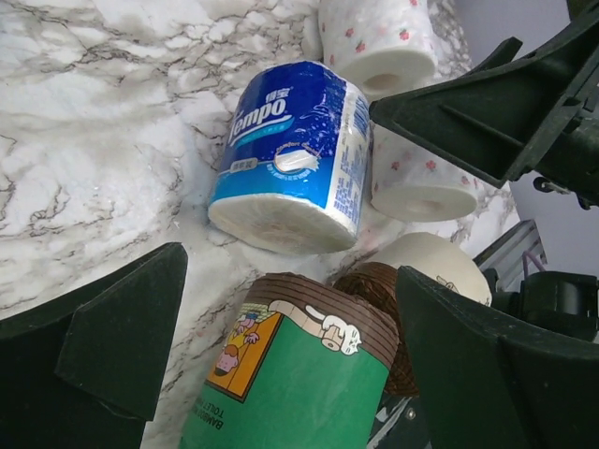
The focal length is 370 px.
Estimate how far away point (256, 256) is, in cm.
31.5
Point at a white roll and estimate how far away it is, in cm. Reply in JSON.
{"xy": [377, 41], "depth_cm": 32.6}
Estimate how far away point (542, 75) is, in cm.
18.2
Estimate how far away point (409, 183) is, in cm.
35.3
